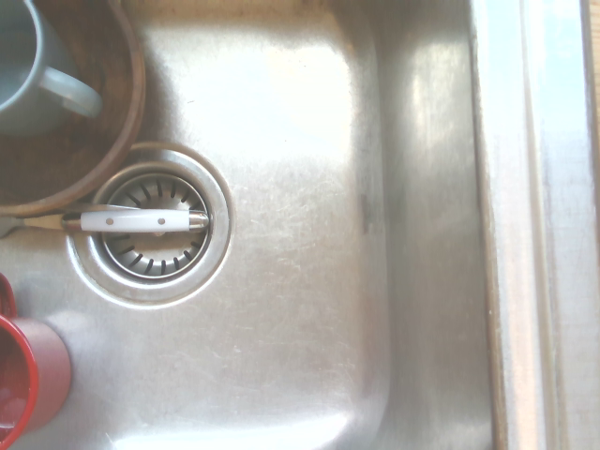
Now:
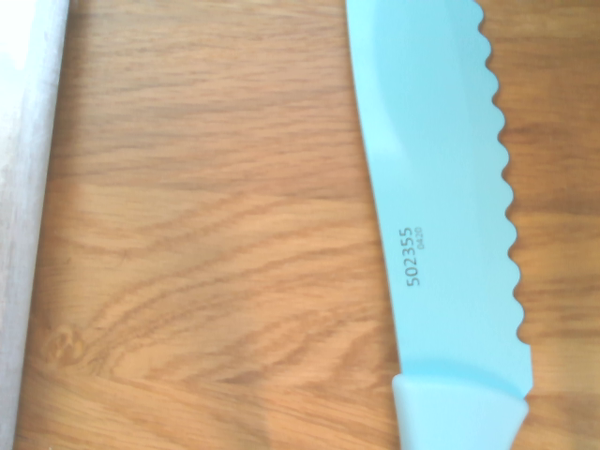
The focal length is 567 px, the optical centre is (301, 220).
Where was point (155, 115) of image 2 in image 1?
out of view
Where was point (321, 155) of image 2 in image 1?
out of view
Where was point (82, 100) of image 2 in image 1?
out of view
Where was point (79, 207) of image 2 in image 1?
out of view
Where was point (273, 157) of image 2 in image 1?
out of view
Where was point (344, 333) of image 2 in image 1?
out of view
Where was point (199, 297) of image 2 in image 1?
out of view
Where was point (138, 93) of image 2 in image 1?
out of view
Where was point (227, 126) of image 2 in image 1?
out of view
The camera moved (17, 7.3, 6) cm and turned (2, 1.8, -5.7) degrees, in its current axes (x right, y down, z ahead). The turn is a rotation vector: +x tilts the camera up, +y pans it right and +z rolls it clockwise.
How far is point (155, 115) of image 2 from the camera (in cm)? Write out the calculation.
Same point in image 1: out of view, so can't triangulate
Estimated depth ≈ 14.7 cm
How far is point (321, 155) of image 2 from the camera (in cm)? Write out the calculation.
Same point in image 1: out of view, so can't triangulate
Estimated depth ≈ 14.7 cm
